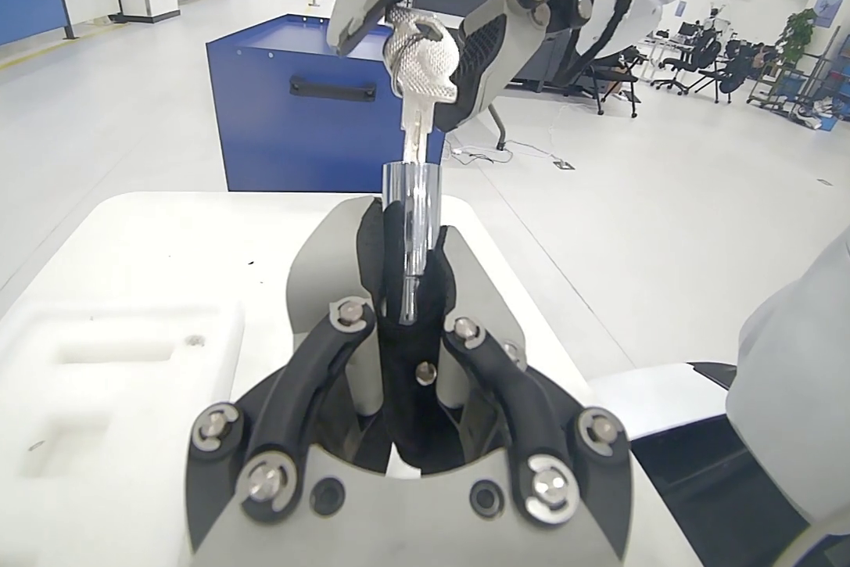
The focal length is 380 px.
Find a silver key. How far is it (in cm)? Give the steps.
Position in the image: (421, 64)
Edges: (391, 83), (457, 66)
Apparent size = √((457 − 391)² + (83 − 66)²) = 68 px
Real size ≈ 2.1 cm
Depth = focal length × real size ÷ apparent size = 380 × 2.1 ÷ 68 = 11.7 cm
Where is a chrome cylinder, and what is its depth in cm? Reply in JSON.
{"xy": [413, 196], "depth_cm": 11.4}
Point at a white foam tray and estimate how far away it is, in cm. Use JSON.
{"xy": [48, 378], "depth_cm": 28.7}
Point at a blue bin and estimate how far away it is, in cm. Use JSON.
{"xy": [297, 113], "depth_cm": 64.0}
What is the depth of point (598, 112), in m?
3.95
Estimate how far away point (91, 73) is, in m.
3.00
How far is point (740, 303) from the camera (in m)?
1.60
